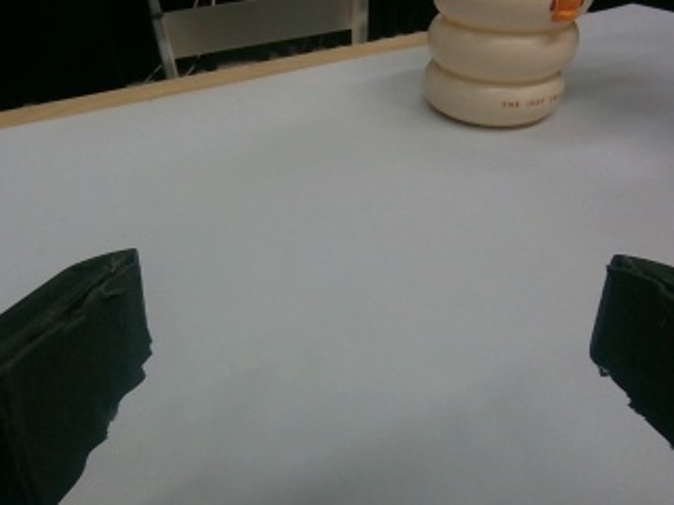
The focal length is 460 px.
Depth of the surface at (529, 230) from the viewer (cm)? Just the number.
24.5
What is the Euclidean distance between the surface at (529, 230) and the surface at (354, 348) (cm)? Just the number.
12.2
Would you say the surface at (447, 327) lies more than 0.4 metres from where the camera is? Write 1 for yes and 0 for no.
0
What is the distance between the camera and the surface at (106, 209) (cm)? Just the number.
26.5
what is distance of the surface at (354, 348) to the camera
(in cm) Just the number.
18.9
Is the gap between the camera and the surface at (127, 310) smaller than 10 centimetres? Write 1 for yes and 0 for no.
1
